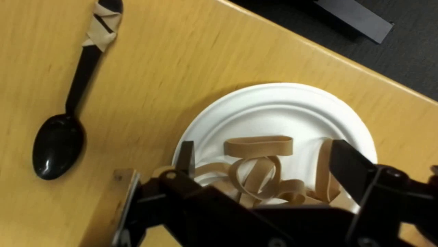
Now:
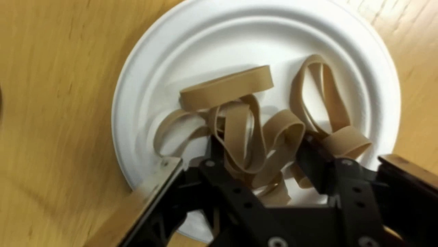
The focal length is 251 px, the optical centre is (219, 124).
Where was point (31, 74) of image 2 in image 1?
[111, 129]
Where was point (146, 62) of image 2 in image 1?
[198, 129]
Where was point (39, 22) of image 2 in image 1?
[122, 95]
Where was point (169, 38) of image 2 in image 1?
[216, 115]
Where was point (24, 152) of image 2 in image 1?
[95, 183]
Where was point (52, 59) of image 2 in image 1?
[128, 120]
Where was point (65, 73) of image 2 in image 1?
[136, 130]
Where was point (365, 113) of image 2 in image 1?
hidden
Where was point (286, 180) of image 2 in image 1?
hidden
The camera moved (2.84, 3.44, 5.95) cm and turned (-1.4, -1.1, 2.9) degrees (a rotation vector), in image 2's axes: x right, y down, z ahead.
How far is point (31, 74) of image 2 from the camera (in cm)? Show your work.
Same point in image 1: (111, 129)
Lens distortion: small
Corrected for the turn = (111, 129) rotated by (1.4, 1.1, -2.9) degrees = (117, 128)
Parallax in x = 117 - 31 = 86 px
Pixels from centre = 117 - 219 = -102 px
Depth = (focal length * move right - pixels from centre * move ahead) / parallax = (251 * 2.84 - (-102) * 5.95) / 86 = (712.84 - (-606.9)) / 86 = 1319.74 / 86 = 15.3 cm
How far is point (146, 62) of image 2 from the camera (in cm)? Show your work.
Same point in image 1: (198, 129)
Lens distortion: small
Corrected for the turn = (198, 129) rotated by (1.4, 1.1, -2.9) degrees = (203, 124)
Parallax in y = 124 - 62 = 62 px
Pixels from centre = 124 - 124 = 0 px
Depth = (focal length * move down - pixels from centre * move ahead) / parallax = (251 * 3.44 - 0 * 5.95) / 62 = (863.44 - 0) / 62 = 863.44 / 62 = 13.9 cm
